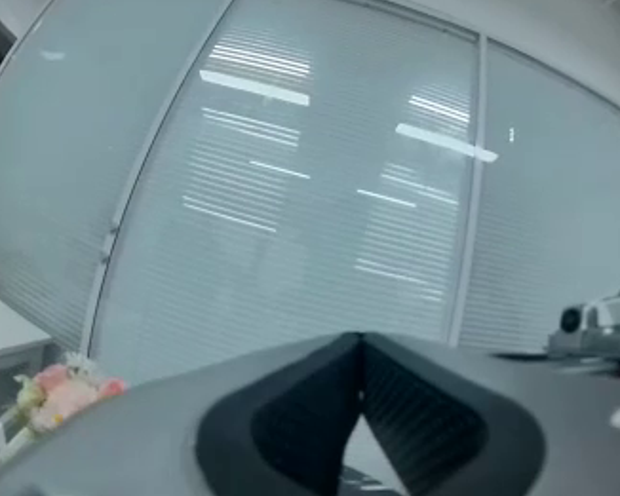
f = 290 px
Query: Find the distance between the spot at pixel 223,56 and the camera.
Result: Approximately 90.8 cm
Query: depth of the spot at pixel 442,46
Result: Approximately 93.3 cm
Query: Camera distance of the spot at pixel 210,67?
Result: Approximately 90.3 cm
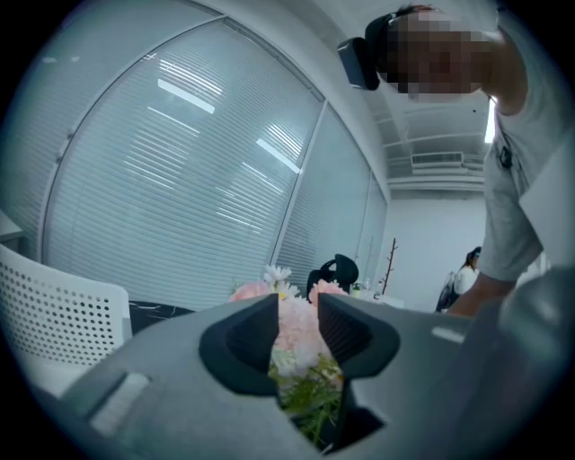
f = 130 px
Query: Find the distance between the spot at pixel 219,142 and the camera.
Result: Approximately 50.3 cm
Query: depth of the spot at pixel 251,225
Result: Approximately 65.7 cm
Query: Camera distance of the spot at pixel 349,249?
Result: Approximately 137.5 cm
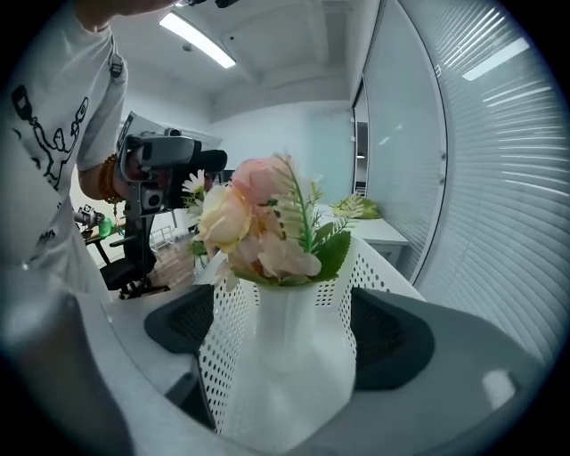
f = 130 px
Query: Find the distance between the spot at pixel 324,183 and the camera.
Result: Approximately 229.5 cm
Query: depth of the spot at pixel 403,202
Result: Approximately 63.9 cm
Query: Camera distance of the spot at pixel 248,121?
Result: Approximately 233.5 cm
